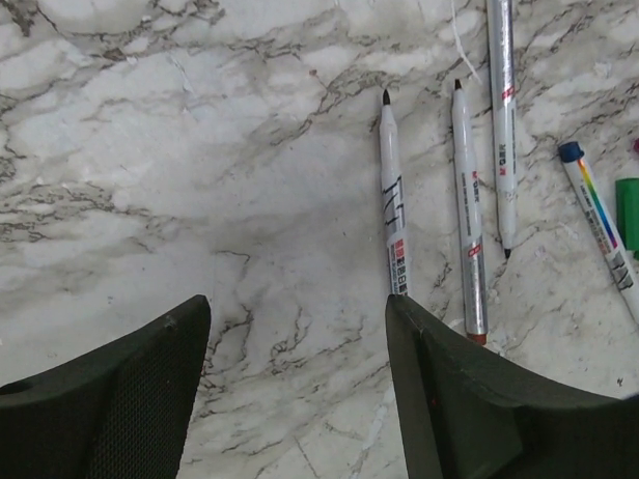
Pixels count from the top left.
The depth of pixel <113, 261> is 0.191 m.
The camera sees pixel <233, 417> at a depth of 0.215 m.
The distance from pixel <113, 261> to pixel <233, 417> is 0.092 m.
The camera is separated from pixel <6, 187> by 0.177 m.
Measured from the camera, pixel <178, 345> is 0.112 m away.
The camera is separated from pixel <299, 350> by 0.218 m.
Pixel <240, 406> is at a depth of 0.215 m.
